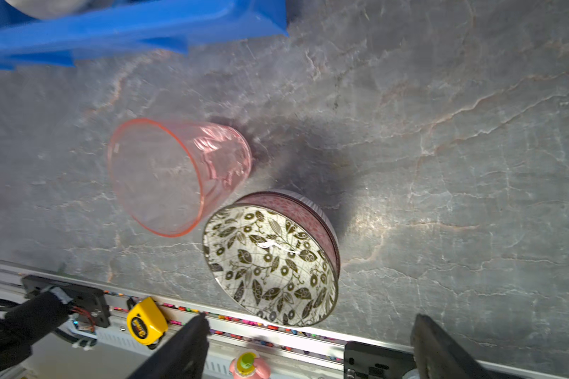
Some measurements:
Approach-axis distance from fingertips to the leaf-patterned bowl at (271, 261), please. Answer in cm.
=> 12.6
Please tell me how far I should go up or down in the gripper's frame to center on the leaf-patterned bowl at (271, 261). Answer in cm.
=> 7.9 down
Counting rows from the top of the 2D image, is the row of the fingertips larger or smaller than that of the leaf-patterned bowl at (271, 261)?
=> larger
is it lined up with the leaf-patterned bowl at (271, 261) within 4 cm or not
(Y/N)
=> N
